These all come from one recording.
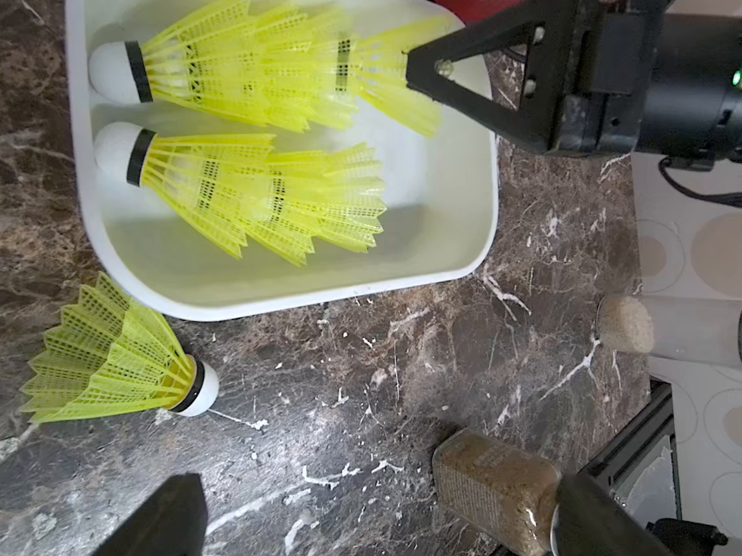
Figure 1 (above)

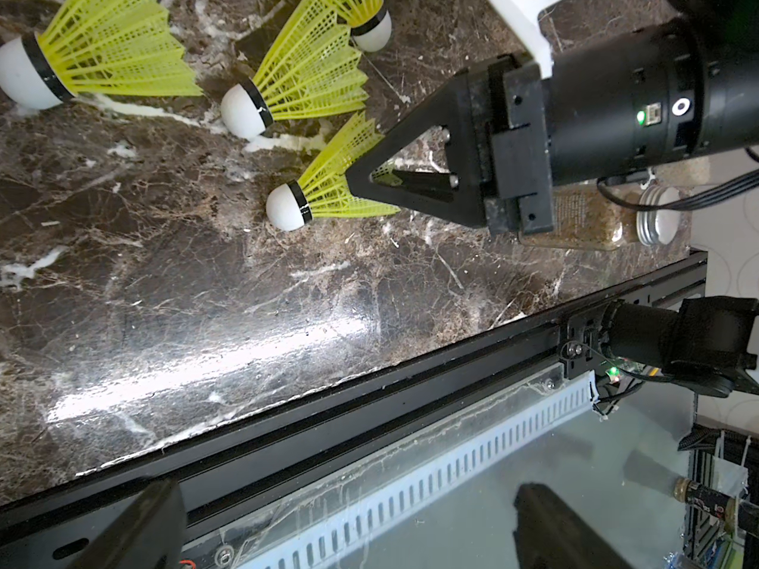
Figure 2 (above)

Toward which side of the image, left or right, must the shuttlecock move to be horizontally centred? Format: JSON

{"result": "right"}

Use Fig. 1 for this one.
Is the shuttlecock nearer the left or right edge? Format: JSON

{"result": "left"}

